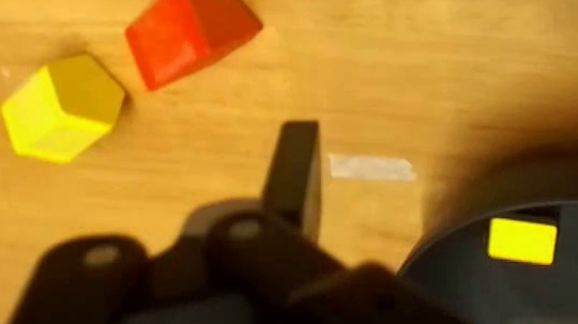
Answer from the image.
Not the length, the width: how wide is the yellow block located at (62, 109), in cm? Just about 5.5 centimetres.
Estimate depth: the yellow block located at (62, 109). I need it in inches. About 13.6 inches.
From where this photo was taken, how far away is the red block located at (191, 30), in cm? Maybe 31.1 centimetres.
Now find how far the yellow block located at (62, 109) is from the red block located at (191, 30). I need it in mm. Roughly 81 millimetres.
